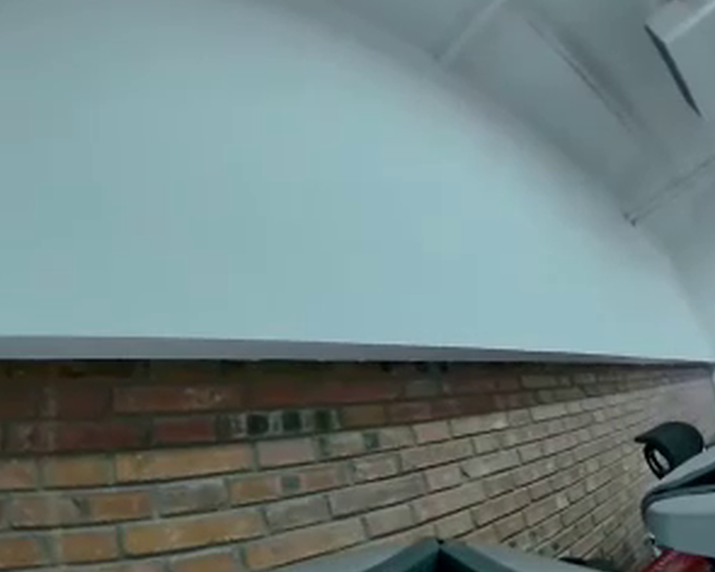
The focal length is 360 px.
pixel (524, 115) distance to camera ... 7 ft
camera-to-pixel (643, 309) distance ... 6 ft
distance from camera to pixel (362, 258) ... 3 ft
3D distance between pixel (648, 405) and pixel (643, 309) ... 2 ft
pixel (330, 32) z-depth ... 4 ft
